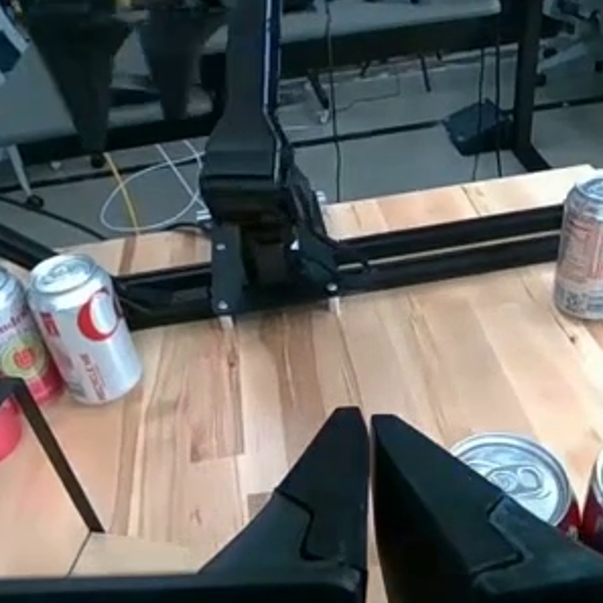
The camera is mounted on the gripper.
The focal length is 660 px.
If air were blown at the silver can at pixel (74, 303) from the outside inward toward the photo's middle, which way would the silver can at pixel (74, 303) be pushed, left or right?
Right.
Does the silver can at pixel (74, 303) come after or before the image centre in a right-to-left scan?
After.
